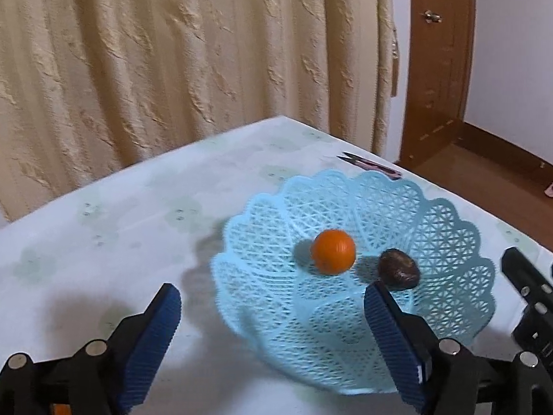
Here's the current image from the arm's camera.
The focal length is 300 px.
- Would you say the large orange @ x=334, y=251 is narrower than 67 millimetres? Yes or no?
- Yes
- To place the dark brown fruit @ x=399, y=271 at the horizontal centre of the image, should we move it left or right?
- Left
